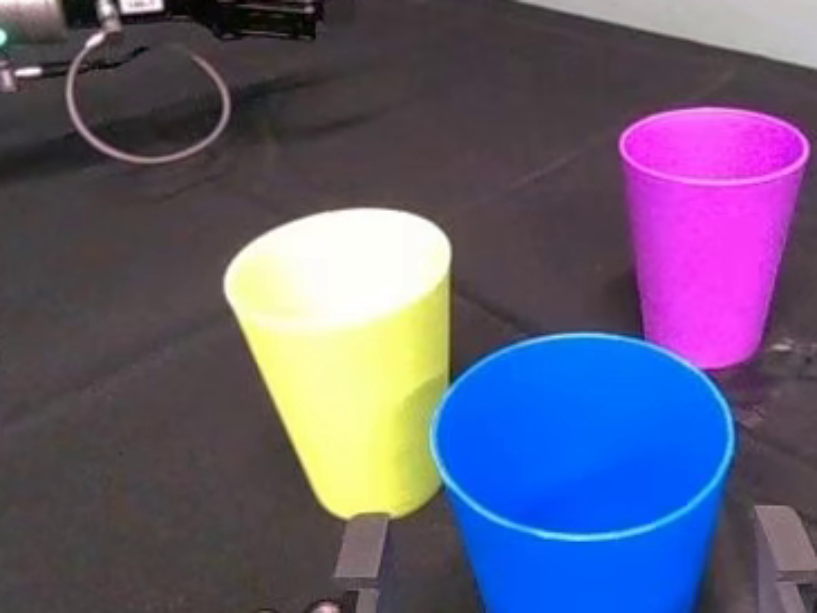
Q: distance between the blue cup seen at [587, 506] and the yellow-green cup seen at [345, 356], in millimeters? Roughly is fine. Leave out the unit.
73
How wide do my fingers need to spread to hold the yellow-green cup seen at [345, 356], in millimeters? Roughly is fine. Leave out the unit.
54
Guess the length of the yellow-green cup seen at [345, 356]. In millimeters, please. Roughly is fine. Leave out the unit.
95
